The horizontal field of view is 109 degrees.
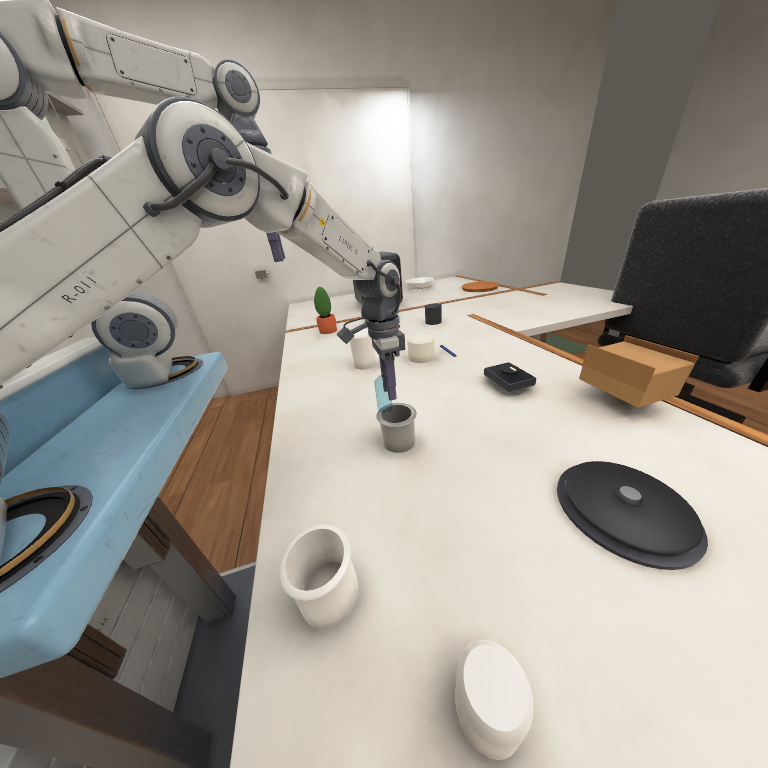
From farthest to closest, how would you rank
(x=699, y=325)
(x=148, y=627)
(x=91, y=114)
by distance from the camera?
1. (x=91, y=114)
2. (x=699, y=325)
3. (x=148, y=627)

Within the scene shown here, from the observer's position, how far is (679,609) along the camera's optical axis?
356mm

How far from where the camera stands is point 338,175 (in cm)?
207.3

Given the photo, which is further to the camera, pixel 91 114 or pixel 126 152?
pixel 91 114

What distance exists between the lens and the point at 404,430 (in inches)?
24.74

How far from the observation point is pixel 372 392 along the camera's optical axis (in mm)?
920

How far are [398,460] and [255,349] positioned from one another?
2.27 m

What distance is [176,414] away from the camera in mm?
405

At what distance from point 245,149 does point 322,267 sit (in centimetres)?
223.8

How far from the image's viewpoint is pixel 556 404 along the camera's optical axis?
757 mm

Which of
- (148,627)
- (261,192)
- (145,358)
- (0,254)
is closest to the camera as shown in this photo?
(0,254)

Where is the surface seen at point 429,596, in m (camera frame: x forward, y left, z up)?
(0.397, -0.067, -0.313)

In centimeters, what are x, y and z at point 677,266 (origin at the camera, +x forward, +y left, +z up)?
(119.3, -129.7, 51.9)

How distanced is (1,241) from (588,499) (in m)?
0.75

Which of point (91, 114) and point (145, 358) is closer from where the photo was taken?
point (145, 358)

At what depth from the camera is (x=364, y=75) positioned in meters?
1.89

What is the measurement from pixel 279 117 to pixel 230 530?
8.546ft

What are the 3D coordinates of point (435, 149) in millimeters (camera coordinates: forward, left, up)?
(2198, -419, 1910)

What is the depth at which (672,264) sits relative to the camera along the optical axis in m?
1.21

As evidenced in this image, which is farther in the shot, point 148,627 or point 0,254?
point 148,627

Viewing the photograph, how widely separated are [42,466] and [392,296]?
0.54m

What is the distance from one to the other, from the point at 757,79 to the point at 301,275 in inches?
163.44

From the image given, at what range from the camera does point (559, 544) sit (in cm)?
44.0
